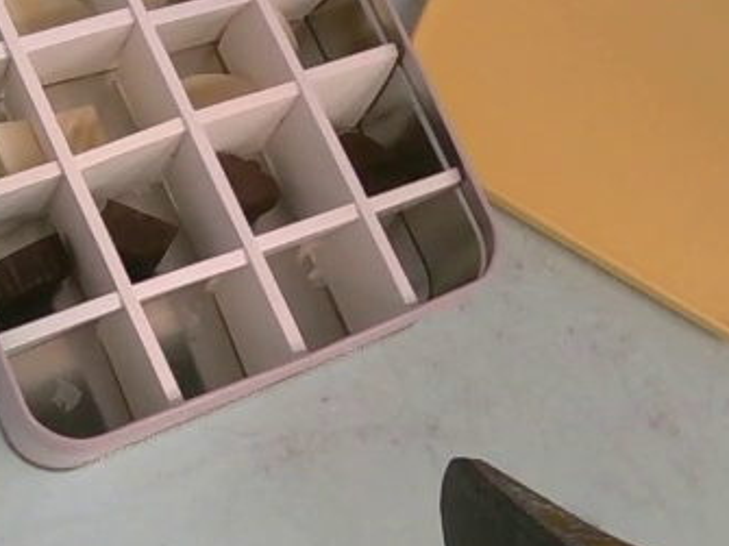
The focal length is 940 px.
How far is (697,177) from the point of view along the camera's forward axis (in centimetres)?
47.7

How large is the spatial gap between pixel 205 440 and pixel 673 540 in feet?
0.677

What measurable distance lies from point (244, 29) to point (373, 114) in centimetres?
6.4

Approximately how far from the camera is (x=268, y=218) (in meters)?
0.368

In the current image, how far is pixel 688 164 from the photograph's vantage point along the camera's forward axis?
0.477m

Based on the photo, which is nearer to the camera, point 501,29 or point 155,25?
point 155,25

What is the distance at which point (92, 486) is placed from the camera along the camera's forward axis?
31.4 centimetres

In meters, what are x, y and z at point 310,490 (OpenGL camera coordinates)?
(-0.021, -0.082, -0.348)

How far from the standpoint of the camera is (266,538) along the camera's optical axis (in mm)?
335

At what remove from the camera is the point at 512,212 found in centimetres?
42.2

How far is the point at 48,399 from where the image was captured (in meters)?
0.312

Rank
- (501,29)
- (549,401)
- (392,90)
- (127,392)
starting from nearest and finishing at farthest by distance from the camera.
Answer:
(127,392) → (392,90) → (549,401) → (501,29)

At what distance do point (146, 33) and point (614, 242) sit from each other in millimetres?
232

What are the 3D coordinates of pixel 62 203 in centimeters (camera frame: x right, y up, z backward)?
(-10.1, 2.4, -30.4)

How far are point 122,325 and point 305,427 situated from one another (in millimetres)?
94

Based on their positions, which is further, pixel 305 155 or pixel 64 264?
pixel 305 155

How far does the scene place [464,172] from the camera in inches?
14.03

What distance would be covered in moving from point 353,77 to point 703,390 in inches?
8.41

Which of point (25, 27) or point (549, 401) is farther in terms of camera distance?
point (549, 401)

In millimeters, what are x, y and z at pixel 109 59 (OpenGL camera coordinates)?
(-94, 78, -340)

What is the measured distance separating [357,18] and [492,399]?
161 millimetres

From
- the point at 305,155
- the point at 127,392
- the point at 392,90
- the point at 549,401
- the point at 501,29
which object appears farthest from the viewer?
the point at 501,29

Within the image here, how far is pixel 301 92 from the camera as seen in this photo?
339mm
